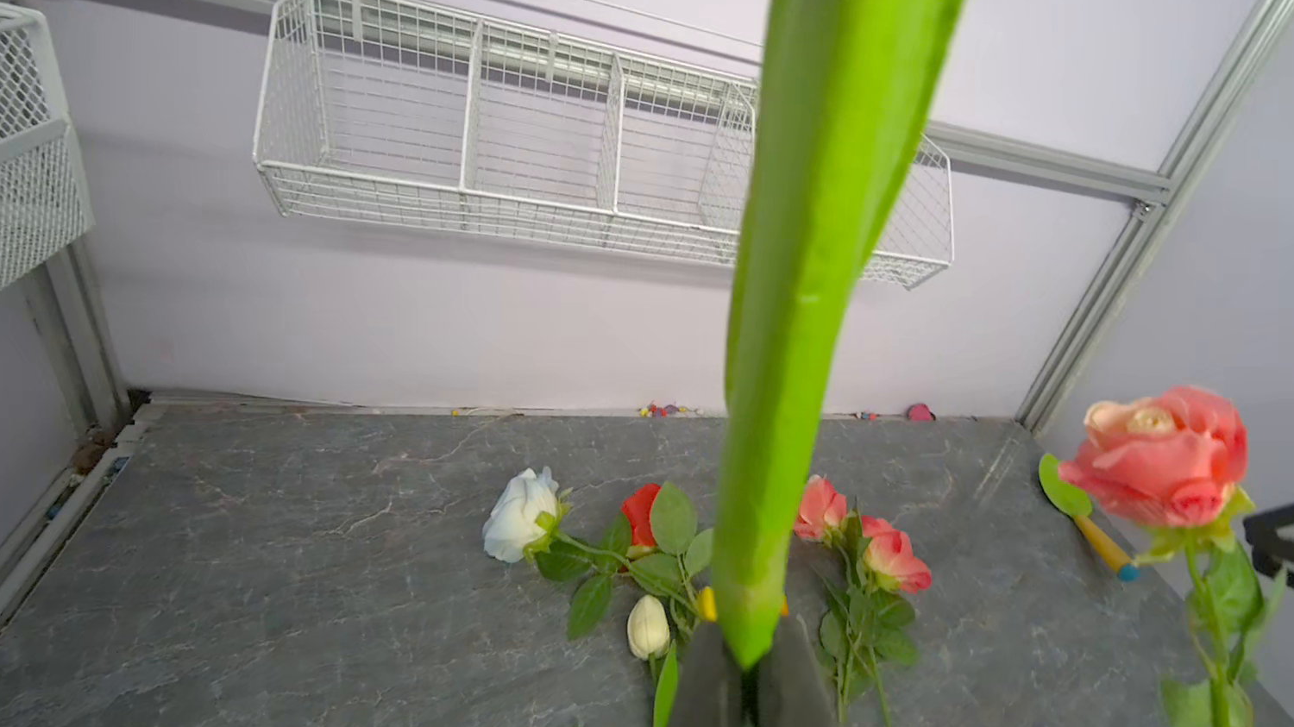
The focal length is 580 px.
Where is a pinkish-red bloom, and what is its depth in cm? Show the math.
Location: (1160, 463)
Edges: (1127, 518), (1194, 388)
Apparent span = sqrt((1194 - 1127)^2 + (518 - 388)^2) = 146 px
Physical span: about 6.5 cm
Depth = focal length * physical span / apparent span = 580 * 6.5 / 146 = 25.8 cm
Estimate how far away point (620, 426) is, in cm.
71.1
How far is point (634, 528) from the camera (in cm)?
55.1
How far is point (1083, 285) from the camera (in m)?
0.897
